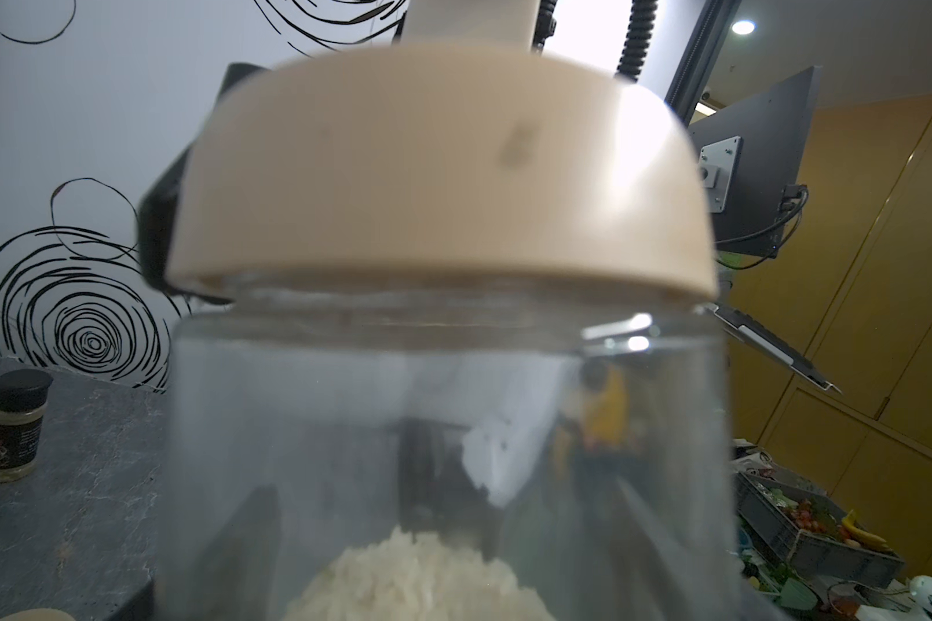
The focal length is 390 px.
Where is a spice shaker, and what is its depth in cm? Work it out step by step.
Location: (22, 388)
Opposite edges: (2, 481), (26, 369)
Size in pixels = √((26 - 2)² + (481 - 369)²) = 115 px
Actual size ≈ 11.4 cm
Distance from the camera = focal length · actual size / size in pixels = 390 · 11.4 / 115 = 38.7 cm
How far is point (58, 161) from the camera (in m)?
0.559
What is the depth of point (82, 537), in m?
0.385
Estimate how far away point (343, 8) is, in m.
0.563
